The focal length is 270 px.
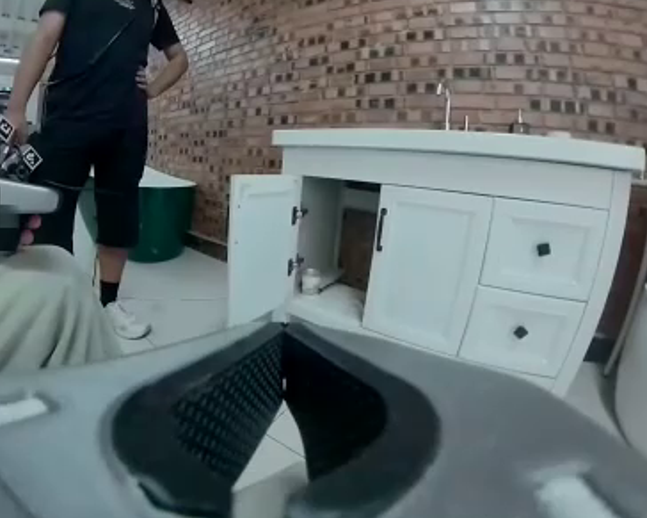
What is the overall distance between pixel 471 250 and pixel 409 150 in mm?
298

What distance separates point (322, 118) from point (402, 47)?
507 millimetres

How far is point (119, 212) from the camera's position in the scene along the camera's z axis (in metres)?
0.82

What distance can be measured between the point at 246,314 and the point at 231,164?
1119 mm

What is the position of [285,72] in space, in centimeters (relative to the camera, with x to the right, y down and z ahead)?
(-18.7, -99.5, 120.2)

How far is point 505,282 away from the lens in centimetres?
64.0

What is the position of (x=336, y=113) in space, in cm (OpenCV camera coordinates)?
(7.9, -68.9, 116.0)

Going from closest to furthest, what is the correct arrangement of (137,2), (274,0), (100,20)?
(100,20) → (137,2) → (274,0)

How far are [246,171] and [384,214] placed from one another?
1.07m

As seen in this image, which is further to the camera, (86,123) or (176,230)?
(176,230)

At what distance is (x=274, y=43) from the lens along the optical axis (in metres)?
1.17

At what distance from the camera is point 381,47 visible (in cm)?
97.0

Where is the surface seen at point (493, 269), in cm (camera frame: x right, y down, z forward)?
(42.6, 4.3, 64.7)

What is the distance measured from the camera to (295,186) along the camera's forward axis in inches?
33.11

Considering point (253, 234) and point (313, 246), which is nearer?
point (253, 234)

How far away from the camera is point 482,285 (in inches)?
26.38

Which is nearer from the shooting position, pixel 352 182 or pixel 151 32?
pixel 151 32

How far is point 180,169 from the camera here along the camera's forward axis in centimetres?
180.3

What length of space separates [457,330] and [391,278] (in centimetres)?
23.0

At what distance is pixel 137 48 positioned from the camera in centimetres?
59.5

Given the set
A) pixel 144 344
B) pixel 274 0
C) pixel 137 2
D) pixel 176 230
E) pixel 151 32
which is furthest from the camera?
pixel 176 230

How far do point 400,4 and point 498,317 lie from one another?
1291 millimetres

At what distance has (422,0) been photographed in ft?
2.68
